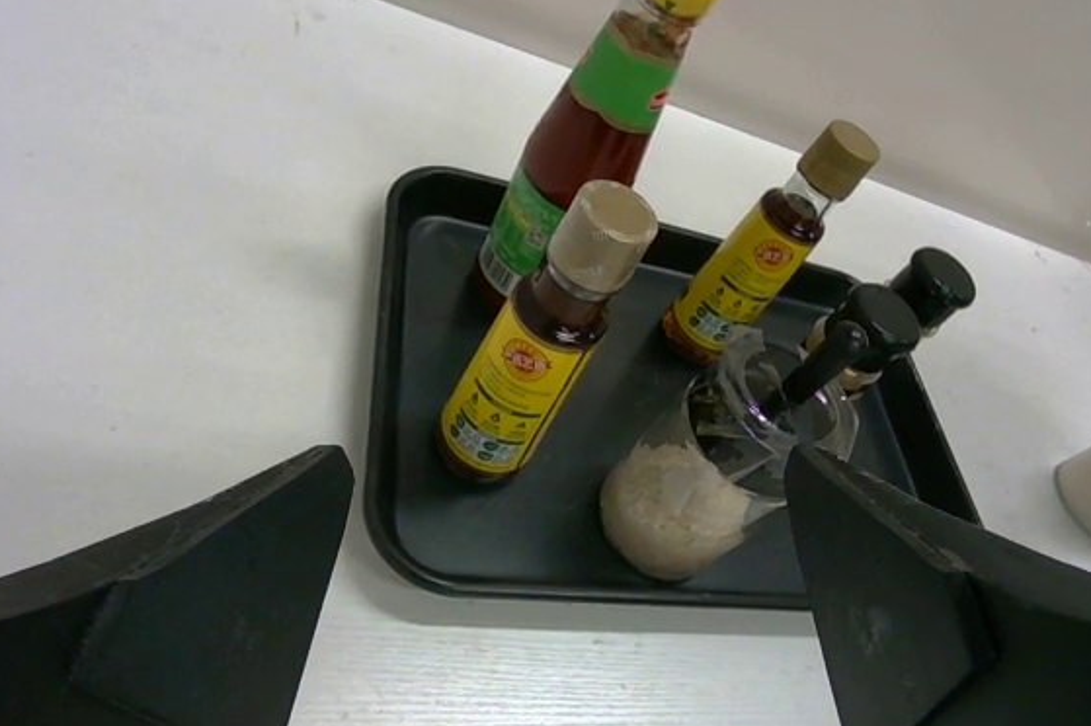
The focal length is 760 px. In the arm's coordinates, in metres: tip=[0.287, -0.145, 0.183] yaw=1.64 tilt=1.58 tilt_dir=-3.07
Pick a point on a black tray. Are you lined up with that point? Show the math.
Black tray: pixel (527, 535)
Going straight down, the gripper lands at: (369, 712)
Error right in the picture ≈ 0.054 m
Error up in the picture ≈ 0.080 m
Picture right, in the arm's axes = (cos(yaw), sin(yaw)) = (cos(1.64), sin(1.64)) = (-0.069, 0.998)
Picture up, in the arm's axes = (-sin(yaw), cos(yaw)) = (-0.998, -0.069)
Move = error right × picture right + error up × picture up = 0.054 × (-0.069, 0.998) + 0.080 × (-0.998, -0.069) = (-0.084, 0.048) m
New position = tip + move = (0.287, -0.145) + (-0.084, 0.048) = (0.203, -0.097) m
Distance to move = √((-0.084)² + 0.048²) = 0.097 m
Lined up (within 0.02 m)? 0.097 ≥ 0.02, so no
